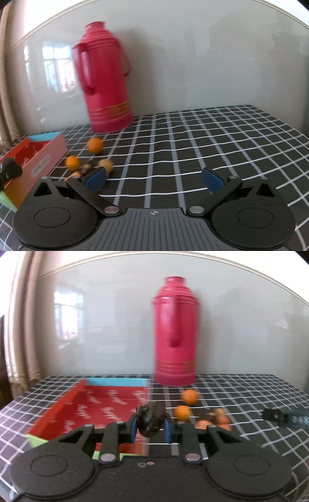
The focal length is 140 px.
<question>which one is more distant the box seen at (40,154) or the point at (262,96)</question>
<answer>the point at (262,96)</answer>
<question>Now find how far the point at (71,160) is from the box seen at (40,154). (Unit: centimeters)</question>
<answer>8.1cm</answer>
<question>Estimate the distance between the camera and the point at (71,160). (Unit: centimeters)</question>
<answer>25.4cm</answer>
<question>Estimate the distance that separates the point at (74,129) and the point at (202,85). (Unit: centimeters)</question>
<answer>52.1cm</answer>
